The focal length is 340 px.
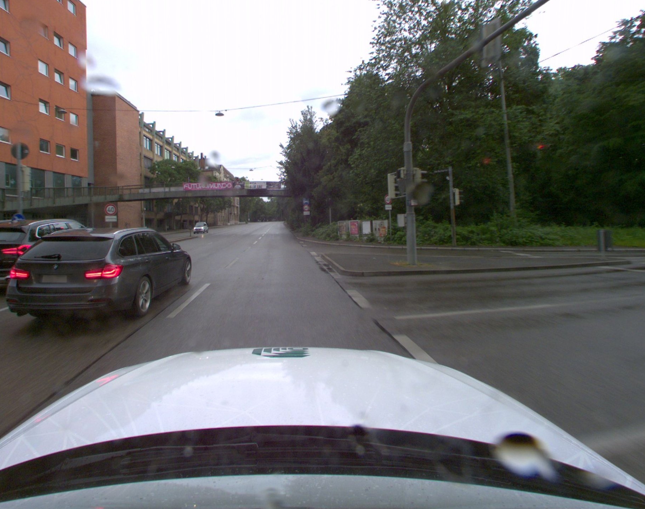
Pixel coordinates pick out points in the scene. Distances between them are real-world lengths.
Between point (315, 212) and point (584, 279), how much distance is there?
74.4 feet

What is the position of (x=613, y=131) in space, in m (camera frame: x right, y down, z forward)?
(22.60, -9.83, 29.74)

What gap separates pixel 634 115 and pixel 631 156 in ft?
10.8

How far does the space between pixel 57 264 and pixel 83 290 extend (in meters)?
0.48

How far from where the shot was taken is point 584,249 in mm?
19067

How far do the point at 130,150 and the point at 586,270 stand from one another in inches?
2022

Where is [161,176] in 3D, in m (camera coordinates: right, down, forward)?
(-29.40, -13.83, 57.87)

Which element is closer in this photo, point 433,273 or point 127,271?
point 127,271

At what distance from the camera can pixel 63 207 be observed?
107 feet

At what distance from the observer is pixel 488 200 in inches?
1083

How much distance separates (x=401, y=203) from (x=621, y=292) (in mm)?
19233

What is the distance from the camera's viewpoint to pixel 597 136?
116 ft

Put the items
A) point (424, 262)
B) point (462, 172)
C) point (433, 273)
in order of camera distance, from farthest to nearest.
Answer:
point (462, 172) > point (424, 262) > point (433, 273)

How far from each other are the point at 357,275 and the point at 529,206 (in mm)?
28728

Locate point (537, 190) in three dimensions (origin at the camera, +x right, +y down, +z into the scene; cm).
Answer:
(1936, -596, 3416)

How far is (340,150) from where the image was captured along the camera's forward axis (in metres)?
41.1

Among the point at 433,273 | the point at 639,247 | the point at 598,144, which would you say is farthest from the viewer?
the point at 598,144

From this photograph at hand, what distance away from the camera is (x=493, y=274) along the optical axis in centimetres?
1068

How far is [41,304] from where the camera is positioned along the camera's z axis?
3.84m

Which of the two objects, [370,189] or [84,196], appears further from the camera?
[84,196]

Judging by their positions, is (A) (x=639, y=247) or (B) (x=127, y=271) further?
(A) (x=639, y=247)

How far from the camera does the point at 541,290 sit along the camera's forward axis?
839 cm

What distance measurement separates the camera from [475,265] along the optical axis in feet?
38.0
